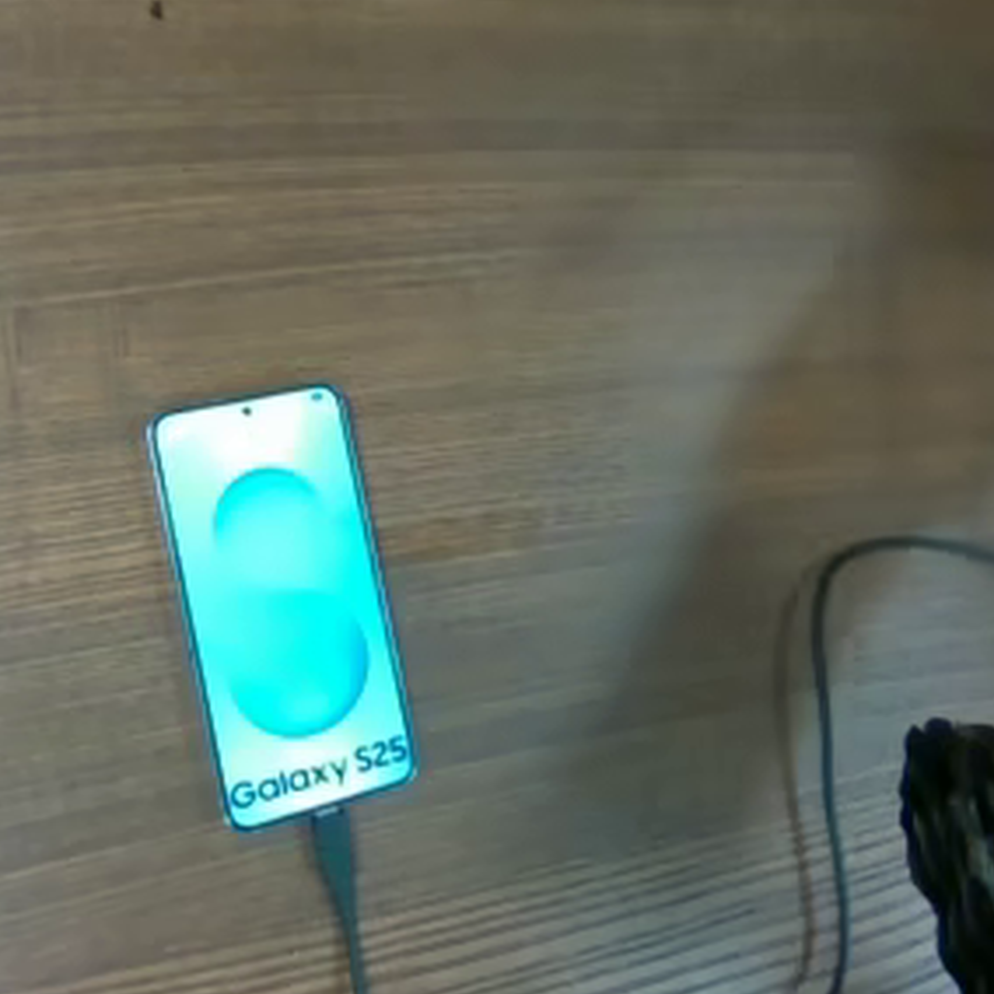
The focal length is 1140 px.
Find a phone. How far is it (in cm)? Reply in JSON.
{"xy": [260, 498], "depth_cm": 40.0}
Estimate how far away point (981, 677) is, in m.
0.50
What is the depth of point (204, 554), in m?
0.39
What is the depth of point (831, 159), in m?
0.51
